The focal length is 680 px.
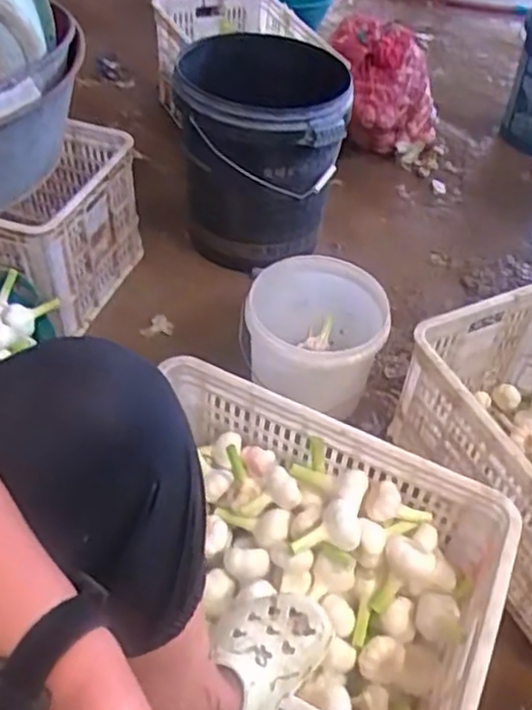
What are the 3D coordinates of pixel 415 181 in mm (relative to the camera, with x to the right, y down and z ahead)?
(437, -506, 1951)

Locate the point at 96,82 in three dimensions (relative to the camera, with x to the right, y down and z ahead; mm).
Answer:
(-568, -916, 2306)

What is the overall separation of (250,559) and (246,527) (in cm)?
7.1

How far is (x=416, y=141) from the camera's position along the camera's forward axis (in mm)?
2016

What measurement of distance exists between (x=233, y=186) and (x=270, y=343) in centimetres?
45.4

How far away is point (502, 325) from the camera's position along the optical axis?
1172 millimetres

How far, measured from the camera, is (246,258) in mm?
1563

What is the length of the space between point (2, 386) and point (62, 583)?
148 mm

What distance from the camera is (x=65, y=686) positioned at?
0.333m

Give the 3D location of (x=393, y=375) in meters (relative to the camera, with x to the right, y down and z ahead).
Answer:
(0.261, 0.042, 1.368)

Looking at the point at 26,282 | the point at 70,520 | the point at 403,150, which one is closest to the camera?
the point at 70,520

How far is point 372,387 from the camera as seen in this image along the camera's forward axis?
1.303 meters

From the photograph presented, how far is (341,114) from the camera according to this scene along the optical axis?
4.470 feet

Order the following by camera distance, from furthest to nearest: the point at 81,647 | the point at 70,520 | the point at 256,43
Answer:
the point at 256,43, the point at 70,520, the point at 81,647

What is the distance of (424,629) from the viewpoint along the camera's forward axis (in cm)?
88.5

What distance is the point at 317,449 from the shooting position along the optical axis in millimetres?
977

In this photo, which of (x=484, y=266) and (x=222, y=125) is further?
(x=484, y=266)

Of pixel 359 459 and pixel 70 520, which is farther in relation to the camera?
pixel 359 459

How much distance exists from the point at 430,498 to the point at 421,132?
4.628ft

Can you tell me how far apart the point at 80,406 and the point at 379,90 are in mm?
1609

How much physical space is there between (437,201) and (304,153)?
642mm

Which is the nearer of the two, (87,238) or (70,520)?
(70,520)

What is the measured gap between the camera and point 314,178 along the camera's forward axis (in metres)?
1.408
